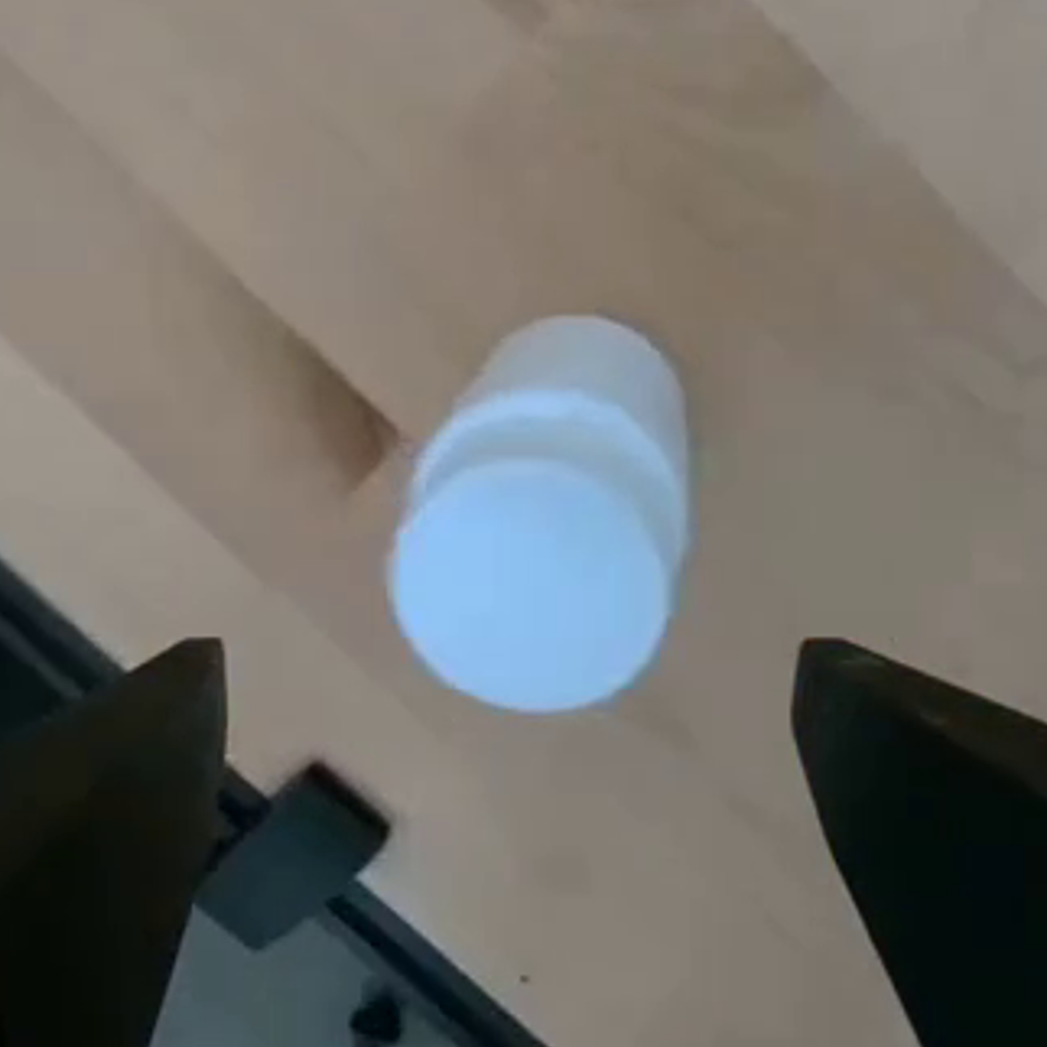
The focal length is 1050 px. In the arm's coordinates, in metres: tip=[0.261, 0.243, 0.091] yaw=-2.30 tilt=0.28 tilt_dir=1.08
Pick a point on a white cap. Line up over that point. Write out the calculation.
White cap: pixel (541, 541)
Where the gripper would land: (547, 560)
Offset right in the image ≈ -0.001 m
Offset up in the image ≈ 0.001 m
Image right, in the arm's axes = (cos(yaw), sin(yaw)) = (cos(-2.30), sin(-2.30)) = (-0.666, -0.746)
Image up, in the arm's axes = (-sin(yaw), cos(yaw)) = (0.746, -0.666)
Move = offset right · image right + offset up · image up = -0.001 · (-0.666, -0.746) + 0.001 · (0.746, -0.666) = (0.001, 0.000) m
New position = tip + move = (0.261, 0.243) + (0.001, 0.000) = (0.262, 0.243) m
Distance to move = √(0.001² + 0.000²) = 0.001 m
Lined up before moving (within 0.02 m)? 0.001 < 0.02, so yes
